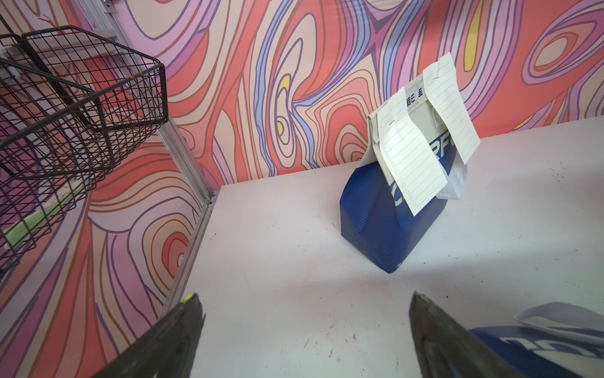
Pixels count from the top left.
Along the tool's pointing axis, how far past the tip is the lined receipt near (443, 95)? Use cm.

26.8

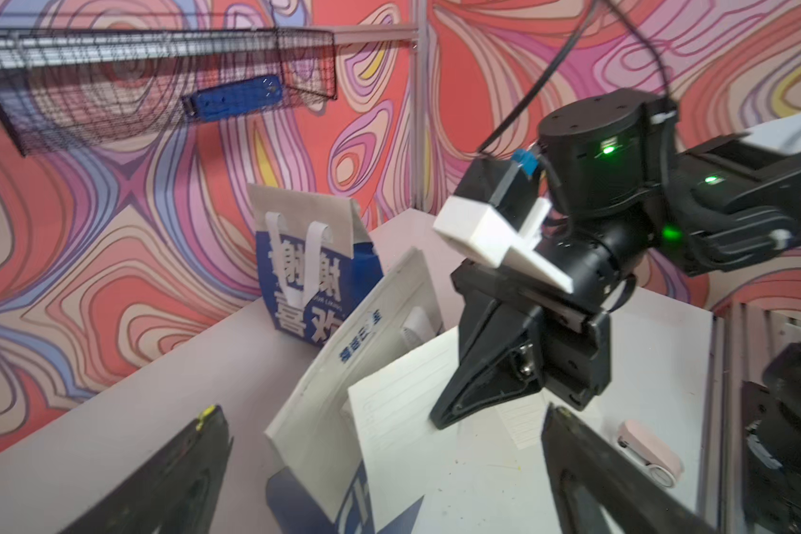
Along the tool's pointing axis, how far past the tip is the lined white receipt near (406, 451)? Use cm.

5.7

